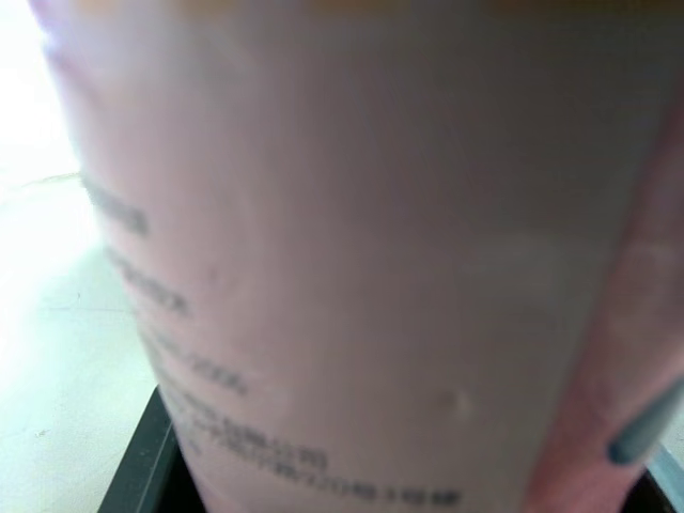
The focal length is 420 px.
(1) Camera-to-point at <203, 35> range?
A) 69 millimeters
B) 147 millimeters
C) 32 millimeters
Solution: A)
(2) Based on this photo, what's the distance between the point at <203, 35> and the point at <184, 104>?
Solution: 21 millimeters.
(3) Along the viewing direction, how far away is the point at <400, 208>?
A) 80 millimeters
B) 113 millimeters
Solution: B)
(4) The point at <355, 125> — depth?
A) 50 millimeters
B) 101 millimeters
Solution: B)
(5) checking depth order, the point at <184, 104> or the point at <434, 430> nearer the camera?
A) the point at <434, 430>
B) the point at <184, 104>
Solution: B)
